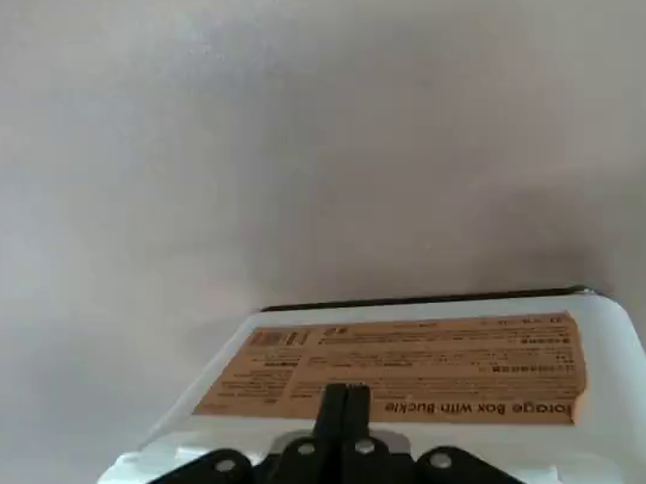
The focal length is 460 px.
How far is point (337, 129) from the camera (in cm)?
20.1
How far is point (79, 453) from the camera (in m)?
0.40
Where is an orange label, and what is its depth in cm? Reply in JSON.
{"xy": [495, 368], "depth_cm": 17.6}
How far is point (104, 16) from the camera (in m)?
0.20
